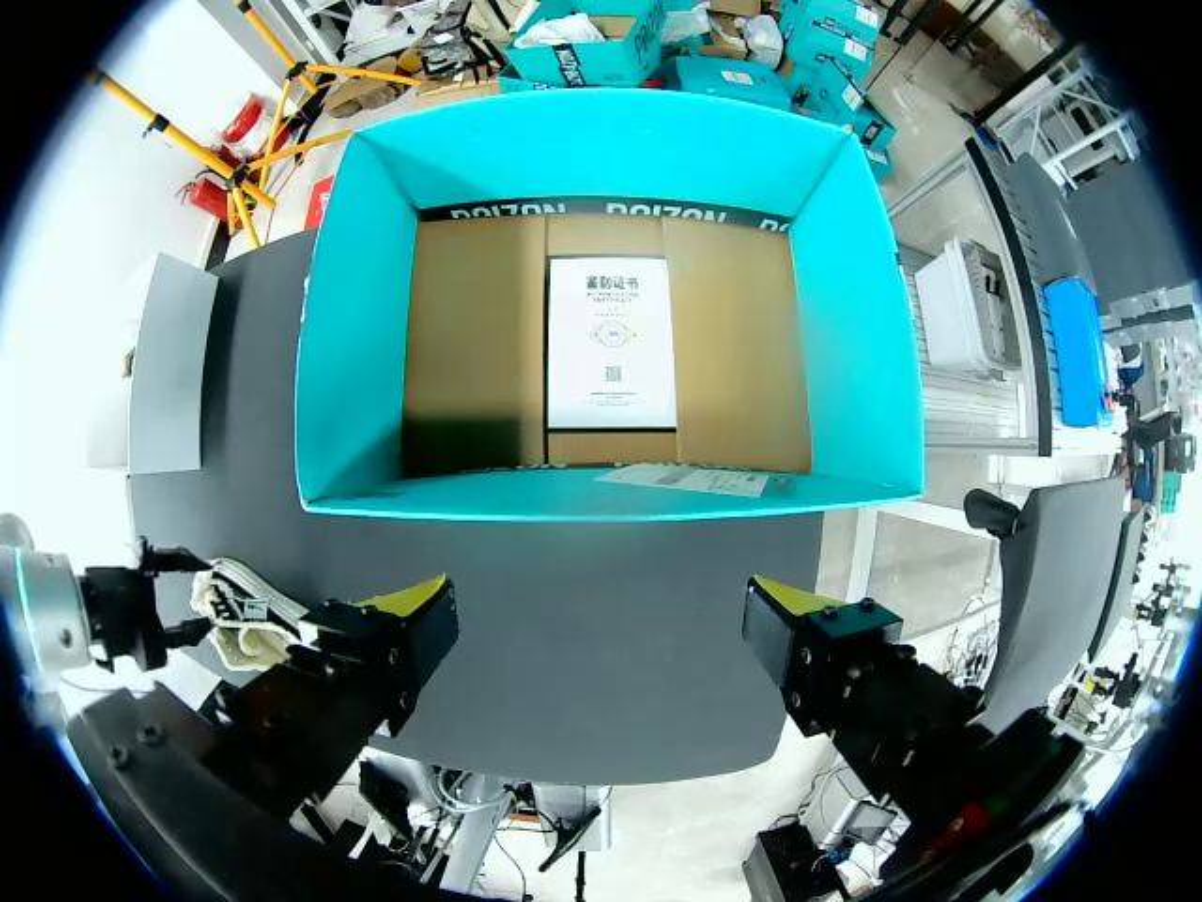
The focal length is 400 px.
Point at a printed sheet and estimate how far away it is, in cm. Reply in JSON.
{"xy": [611, 339], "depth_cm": 34.7}
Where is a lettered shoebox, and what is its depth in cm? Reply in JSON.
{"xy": [359, 320], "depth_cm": 25.5}
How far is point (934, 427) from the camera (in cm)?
53.8
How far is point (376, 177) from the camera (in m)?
0.232
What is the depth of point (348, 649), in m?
0.063
